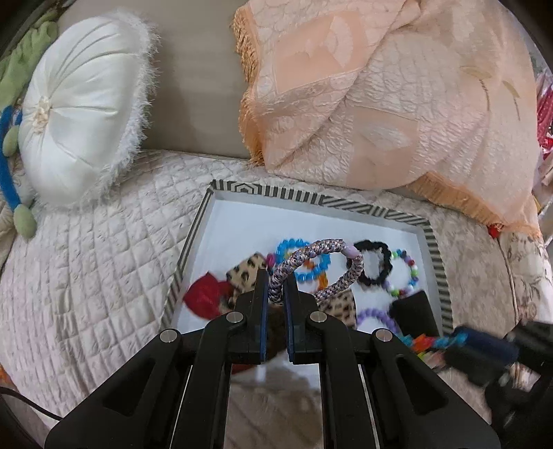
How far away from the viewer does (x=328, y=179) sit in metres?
0.326

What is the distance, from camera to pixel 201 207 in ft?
0.787

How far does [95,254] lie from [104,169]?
0.404ft

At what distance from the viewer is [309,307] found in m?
0.088

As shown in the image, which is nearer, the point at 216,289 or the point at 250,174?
the point at 216,289

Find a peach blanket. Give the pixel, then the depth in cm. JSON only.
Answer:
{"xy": [397, 96], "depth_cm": 22.6}

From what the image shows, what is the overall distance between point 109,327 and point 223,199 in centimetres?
23.0

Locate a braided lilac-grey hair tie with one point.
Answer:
[325,249]

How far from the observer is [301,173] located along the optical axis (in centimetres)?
33.3

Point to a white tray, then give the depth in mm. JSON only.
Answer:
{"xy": [241, 214], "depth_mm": 279}

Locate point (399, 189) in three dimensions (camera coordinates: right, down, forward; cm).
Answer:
(22.4, -6.7, 33.1)

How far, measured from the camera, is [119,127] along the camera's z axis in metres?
0.217

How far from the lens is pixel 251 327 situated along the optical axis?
75mm

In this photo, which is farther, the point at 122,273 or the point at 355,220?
the point at 355,220

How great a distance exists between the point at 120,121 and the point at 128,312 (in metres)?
0.251

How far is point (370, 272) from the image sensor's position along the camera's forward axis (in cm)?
24.9

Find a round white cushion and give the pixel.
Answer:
[80, 110]

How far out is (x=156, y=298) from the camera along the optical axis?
0.689 ft

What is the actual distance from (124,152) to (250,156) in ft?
0.717

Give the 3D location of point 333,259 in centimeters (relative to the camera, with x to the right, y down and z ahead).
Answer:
(7.3, 4.1, 25.4)
